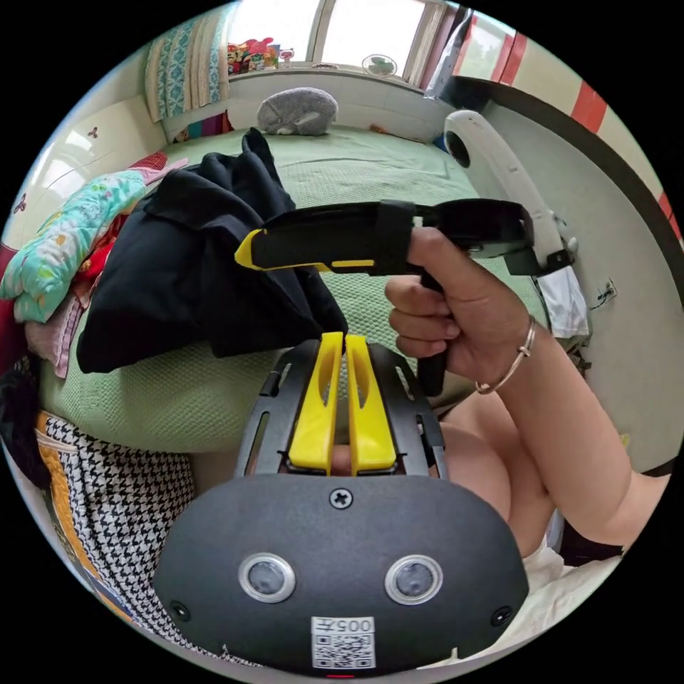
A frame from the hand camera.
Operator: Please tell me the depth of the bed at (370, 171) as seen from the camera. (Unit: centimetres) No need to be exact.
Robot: 51
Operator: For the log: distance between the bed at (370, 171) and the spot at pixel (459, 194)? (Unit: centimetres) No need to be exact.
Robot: 35
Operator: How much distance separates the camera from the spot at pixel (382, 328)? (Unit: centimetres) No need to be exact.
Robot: 30
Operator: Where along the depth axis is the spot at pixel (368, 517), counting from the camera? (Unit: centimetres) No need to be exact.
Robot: 4
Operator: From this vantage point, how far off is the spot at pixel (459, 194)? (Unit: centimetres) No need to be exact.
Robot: 55
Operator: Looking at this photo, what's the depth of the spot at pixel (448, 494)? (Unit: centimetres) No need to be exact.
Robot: 5
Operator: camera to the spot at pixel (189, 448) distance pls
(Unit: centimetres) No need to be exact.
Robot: 24
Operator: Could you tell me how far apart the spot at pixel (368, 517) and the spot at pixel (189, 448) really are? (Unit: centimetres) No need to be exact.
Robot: 35
